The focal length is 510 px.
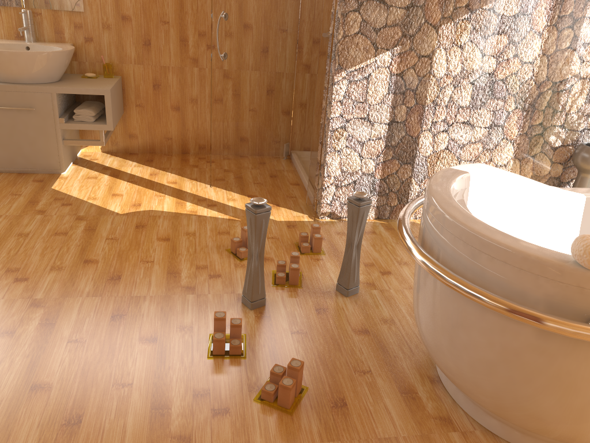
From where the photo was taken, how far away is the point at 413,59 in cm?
270

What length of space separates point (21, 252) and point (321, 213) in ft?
5.17

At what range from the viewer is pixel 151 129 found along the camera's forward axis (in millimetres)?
3869

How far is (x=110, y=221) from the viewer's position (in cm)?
281

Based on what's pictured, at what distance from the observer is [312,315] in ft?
7.04

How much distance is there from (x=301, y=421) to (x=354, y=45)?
1.85 metres

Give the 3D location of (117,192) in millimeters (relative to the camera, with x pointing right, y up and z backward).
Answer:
(-1104, 178, -3182)

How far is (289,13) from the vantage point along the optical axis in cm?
355

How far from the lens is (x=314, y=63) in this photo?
3.86 m

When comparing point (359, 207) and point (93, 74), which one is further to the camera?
point (93, 74)

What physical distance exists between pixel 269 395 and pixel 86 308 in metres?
0.89

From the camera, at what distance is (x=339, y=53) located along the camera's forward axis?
263 centimetres

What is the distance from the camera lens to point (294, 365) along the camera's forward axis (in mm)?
1673

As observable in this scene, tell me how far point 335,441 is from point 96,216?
1928mm

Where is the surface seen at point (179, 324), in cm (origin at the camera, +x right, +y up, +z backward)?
(-46, -41, -202)

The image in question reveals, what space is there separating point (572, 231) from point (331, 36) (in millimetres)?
1456

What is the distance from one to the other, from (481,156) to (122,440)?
2433mm

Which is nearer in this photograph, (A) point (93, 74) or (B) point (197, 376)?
(B) point (197, 376)

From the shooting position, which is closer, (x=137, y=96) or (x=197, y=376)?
(x=197, y=376)

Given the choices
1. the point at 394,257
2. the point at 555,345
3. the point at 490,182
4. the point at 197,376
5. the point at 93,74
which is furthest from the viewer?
the point at 93,74

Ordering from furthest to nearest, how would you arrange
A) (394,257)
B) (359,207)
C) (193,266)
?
(394,257), (193,266), (359,207)

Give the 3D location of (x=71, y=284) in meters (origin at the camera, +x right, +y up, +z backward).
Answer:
(-0.97, -0.27, -2.22)

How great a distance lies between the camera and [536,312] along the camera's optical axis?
4.05ft
